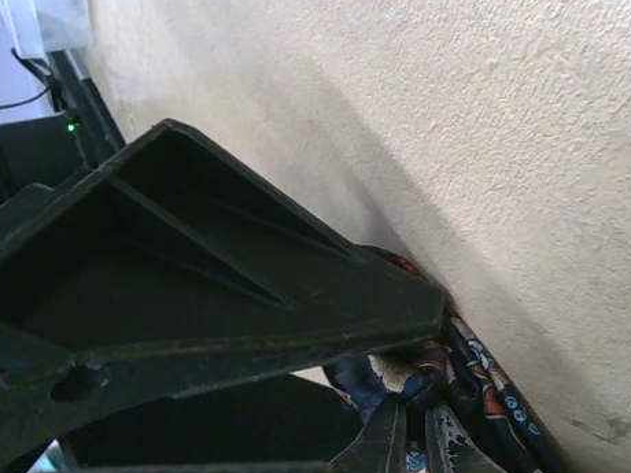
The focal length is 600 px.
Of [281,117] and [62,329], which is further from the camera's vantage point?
[281,117]

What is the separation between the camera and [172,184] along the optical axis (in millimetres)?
156

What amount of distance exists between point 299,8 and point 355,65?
0.031 meters

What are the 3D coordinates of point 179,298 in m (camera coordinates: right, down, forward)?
(-0.028, 0.013, 0.133)

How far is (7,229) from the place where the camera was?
0.141 m

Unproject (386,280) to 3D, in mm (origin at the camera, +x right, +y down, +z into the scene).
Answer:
(18, 11, 145)

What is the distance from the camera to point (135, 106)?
1.309 ft

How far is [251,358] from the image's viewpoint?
0.125 meters

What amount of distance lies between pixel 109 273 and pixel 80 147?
40.5 centimetres

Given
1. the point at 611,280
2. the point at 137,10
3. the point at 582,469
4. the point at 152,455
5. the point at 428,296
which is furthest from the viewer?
the point at 137,10

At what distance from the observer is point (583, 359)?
0.112 metres

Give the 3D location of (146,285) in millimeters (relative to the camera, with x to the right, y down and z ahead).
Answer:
(-35, 11, 134)

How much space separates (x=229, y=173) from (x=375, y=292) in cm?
4.5

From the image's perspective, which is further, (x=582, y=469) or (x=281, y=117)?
(x=281, y=117)

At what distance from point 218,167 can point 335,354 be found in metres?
0.054

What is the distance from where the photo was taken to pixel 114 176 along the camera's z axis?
13.8 centimetres

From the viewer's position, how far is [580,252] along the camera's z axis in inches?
4.15

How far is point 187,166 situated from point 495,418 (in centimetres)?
9.6

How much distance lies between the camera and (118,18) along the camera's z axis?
0.367 m

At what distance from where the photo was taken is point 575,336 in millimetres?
112

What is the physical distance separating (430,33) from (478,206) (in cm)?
3.9

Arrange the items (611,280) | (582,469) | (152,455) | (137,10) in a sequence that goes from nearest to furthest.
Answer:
1. (611,280)
2. (582,469)
3. (152,455)
4. (137,10)

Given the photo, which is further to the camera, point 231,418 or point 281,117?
point 281,117
